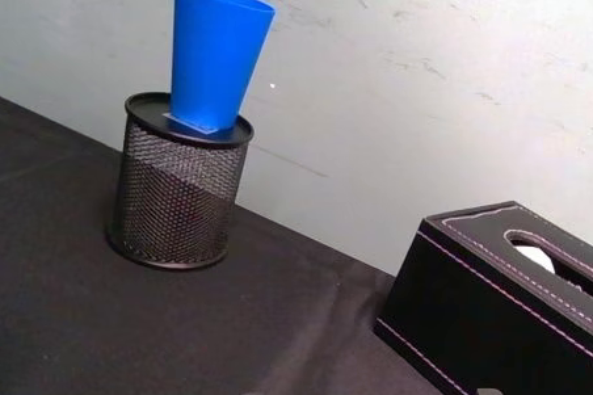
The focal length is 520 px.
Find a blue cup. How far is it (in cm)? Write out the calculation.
Position in the image: (221, 28)
Endpoints: (173, 44), (252, 73)
Span in the image = sqrt((252 - 173)**2 + (73 - 44)**2) = 84 px
Actual span ~ 5.1 cm
Distance = focal length * actual span / span in the image = 520 * 5.1 / 84 = 31.6 cm
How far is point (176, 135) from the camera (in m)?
0.310
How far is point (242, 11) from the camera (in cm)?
30.1
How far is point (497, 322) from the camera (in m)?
0.297
